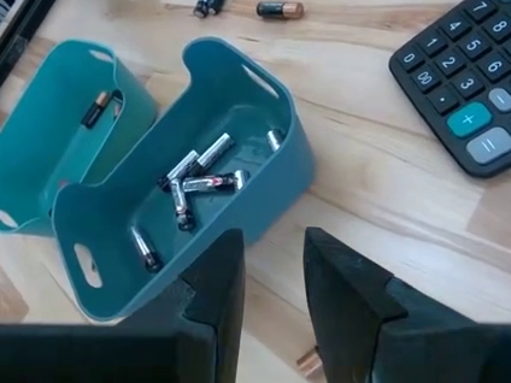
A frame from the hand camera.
> Towing the black calculator and the battery at pixel (x=270, y=9) away from the lens together, is the black calculator the trailing one?
yes
> For a time-of-flight sensor at the lens, would the black calculator or the battery at pixel (x=270, y=9) return its echo earlier? Answer the black calculator or the battery at pixel (x=270, y=9).
the black calculator
> Looking from the camera, should the label 'the battery at pixel (x=270, y=9) is on the left of the black calculator' be rejected?
no
> If the battery at pixel (x=270, y=9) were nudged slightly to the right from the camera's view, would the battery at pixel (x=270, y=9) and the black calculator end up further apart or closer together?
closer together
> Tapping the teal tray at pixel (x=48, y=153) on its right edge sends it which way, away from the centre or toward the centre of the image?
away from the centre
> If one arm comes in from the left edge of the photo and another from the right, which arm is farther from the teal tray at pixel (x=48, y=153), right or left?
right
